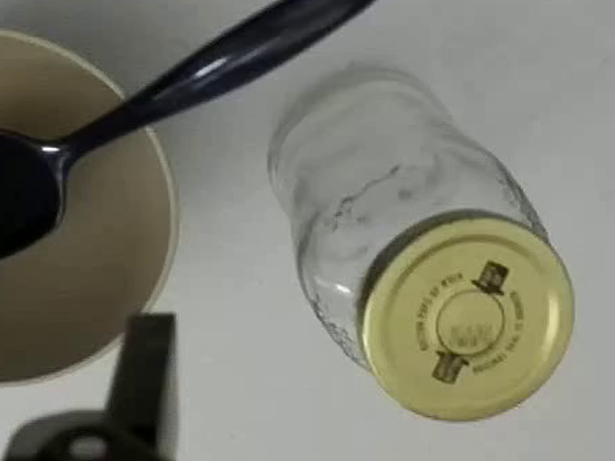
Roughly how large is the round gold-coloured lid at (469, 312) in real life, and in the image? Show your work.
Real size ~ 6.4 cm
Edge pixels: (428, 415), (506, 220)
Apparent size = sqrt((506 - 428)**2 + (415 - 220)**2) = 210 px
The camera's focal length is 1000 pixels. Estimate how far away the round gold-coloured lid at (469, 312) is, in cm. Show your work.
Depth = focal length * real size / apparent size = 1000 * 6.4 / 210 = 30.5 cm
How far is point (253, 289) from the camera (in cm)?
48.7
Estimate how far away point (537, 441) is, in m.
0.537
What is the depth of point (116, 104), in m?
0.383
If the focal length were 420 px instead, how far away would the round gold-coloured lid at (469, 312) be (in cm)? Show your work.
Depth = focal length * real size / apparent size = 420 * 6.4 / 210 = 12.8 cm
